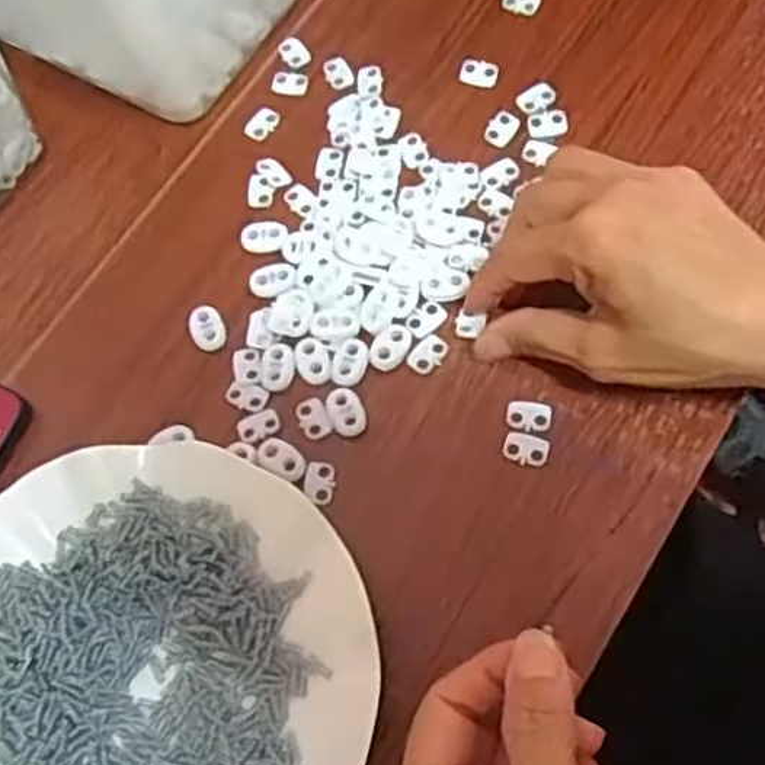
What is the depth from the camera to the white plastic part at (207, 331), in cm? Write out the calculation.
Edge pixels: (207, 305), (207, 352)
Actual size across the view ≈ 2.2 cm
Size in pixels = 352 - 305 = 47 px
Focal length ≈ 900 px
Depth = focal length · actual size / size in pixels = 900 · 2.2 / 47 = 42.1 cm
